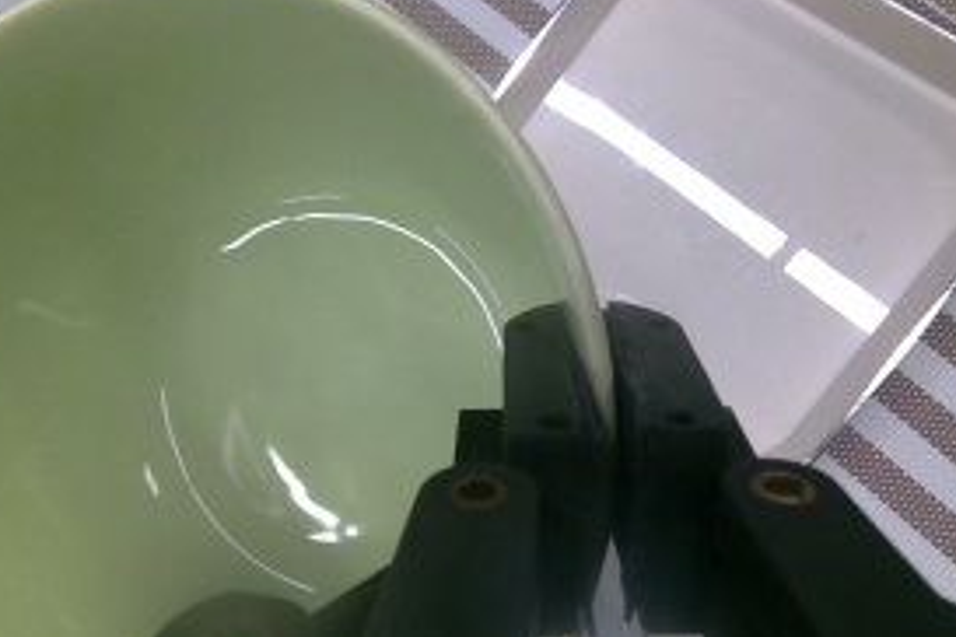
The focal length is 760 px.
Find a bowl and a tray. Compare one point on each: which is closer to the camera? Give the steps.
Bowl: pixel (131, 337), depth ≈ 15.0 cm
Tray: pixel (810, 127), depth ≈ 24.7 cm
Compare the depths: 15.0 < 24.7
Closer: bowl
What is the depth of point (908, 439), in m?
0.23
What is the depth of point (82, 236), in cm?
12.9
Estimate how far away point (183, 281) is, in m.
0.15
